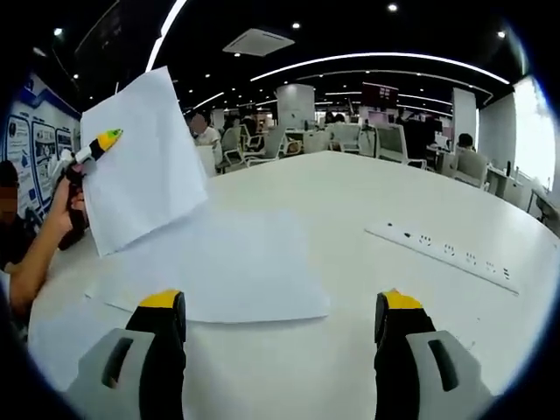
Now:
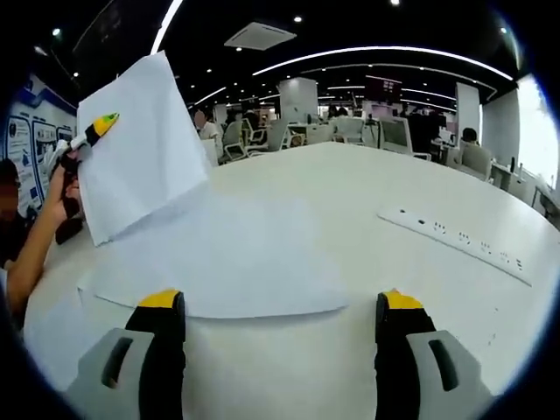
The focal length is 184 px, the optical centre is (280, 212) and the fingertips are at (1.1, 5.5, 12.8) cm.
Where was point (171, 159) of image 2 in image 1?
[174, 176]
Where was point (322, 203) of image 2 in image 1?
[314, 217]
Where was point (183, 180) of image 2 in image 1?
[185, 197]
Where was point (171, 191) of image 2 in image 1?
[173, 208]
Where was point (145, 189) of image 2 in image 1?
[149, 204]
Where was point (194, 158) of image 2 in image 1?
[195, 175]
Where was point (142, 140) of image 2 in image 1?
[145, 157]
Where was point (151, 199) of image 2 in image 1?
[155, 214]
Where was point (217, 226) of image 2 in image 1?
[217, 239]
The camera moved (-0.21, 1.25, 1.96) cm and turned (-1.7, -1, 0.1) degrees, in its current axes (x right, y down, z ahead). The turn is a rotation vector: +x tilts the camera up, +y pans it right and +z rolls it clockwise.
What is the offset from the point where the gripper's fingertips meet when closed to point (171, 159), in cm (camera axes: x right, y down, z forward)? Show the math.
Match in image 1: (174, 176)
Lens distortion: too large to triangulate
Estimated depth ≈ 21.6 cm
Right of the camera ≈ -15.0 cm
Down from the camera ≈ -7.3 cm
Offset = (right, down, depth) − fingertips = (-15.0, -7.3, 21.6) − (1.1, 5.5, 12.8) = (-16.1, -12.8, 8.8) cm
Is that point where the fingertips would close? no
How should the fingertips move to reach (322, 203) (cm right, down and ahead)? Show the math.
Match in image 1: (314, 217)
Lens distortion: small
Without the rotation = (314, 217) rotated by (1.7, 1, -0.1) degrees = (317, 211)
Disparity in y = 211 − 203 = 8 px, too small to triangulate
Estimated depth ≈ 25.4 cm
Right of the camera = (x − centre x) × depth / focal length = (322 − 280) × 25.4 / 184 = 5.8 cm
Down from the camera = (y − centre y) × depth / focal length = (203 − 212) × 25.4 / 184 = -1.2 cm
Offset = (right, down, depth) − fingertips = (5.8, -1.2, 25.4) − (1.1, 5.5, 12.8) = (4.7, -6.7, 12.6) cm
Is that point where the fingertips would close? no
